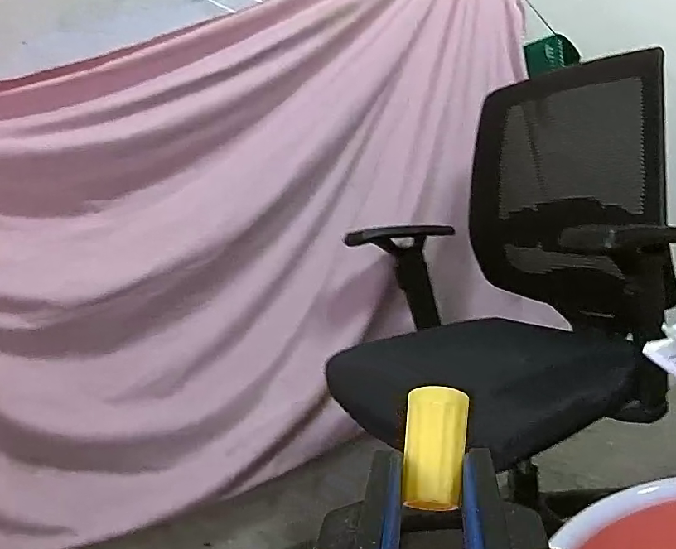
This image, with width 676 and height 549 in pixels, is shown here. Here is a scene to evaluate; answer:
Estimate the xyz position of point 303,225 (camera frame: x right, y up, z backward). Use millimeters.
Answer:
(-73, 102, -1058)

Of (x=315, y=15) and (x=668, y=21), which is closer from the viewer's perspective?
(x=315, y=15)

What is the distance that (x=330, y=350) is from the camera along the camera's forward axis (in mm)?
1049

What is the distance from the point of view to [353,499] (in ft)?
3.808

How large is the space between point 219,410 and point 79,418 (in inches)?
11.60

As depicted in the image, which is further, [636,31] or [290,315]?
[636,31]

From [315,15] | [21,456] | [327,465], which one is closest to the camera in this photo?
[21,456]

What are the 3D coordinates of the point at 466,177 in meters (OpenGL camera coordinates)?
(0.288, 0.226, -1.126)

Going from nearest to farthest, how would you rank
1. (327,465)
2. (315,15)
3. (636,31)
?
(315,15)
(327,465)
(636,31)

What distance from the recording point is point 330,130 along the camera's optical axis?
1056 millimetres

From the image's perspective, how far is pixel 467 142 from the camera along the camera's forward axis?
3.703 ft

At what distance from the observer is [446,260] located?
112.1 cm

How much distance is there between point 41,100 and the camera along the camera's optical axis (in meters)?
0.871

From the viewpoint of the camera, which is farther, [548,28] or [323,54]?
[548,28]

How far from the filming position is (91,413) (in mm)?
901

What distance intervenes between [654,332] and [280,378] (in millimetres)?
725

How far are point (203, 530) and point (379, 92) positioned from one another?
107.9cm

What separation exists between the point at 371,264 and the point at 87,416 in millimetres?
667

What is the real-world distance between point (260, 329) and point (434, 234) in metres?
0.401

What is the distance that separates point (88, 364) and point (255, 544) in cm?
58.3

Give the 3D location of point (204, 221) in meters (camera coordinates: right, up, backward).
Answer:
(-0.266, 0.107, -0.981)

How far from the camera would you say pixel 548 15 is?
128.0 centimetres

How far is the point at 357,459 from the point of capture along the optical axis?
115.9cm
